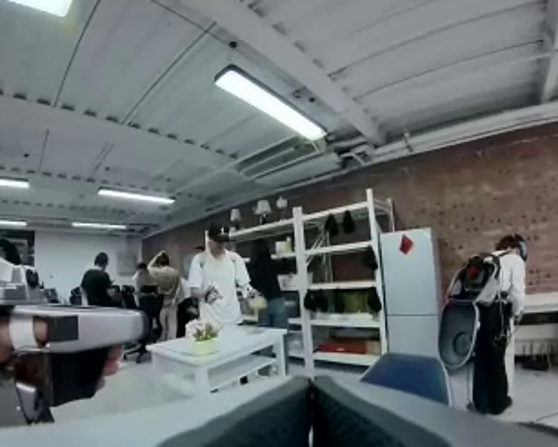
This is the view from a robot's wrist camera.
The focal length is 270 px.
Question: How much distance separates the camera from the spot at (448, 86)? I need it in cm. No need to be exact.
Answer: Approximately 232 cm.

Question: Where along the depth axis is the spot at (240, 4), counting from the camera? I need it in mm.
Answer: Approximately 1528 mm.

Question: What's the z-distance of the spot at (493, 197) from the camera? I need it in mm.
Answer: 2464 mm from the camera.

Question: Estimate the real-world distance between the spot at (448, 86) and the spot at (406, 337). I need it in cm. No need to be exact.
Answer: I'd say 259 cm.

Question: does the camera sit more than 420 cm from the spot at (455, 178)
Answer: No.

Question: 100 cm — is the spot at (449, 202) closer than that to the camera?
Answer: No.

